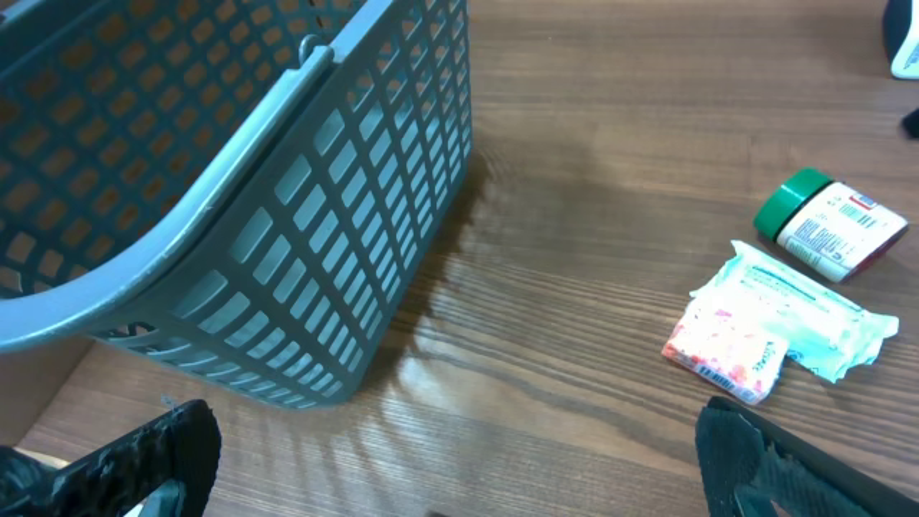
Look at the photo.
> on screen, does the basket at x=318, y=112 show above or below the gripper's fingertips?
Above.
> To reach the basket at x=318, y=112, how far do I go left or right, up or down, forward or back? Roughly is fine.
Left: 7 centimetres, up: 4 centimetres, forward: 16 centimetres.
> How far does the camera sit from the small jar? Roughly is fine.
Around 38 centimetres.
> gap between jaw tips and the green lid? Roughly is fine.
Around 43 centimetres.
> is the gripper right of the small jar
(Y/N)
N.
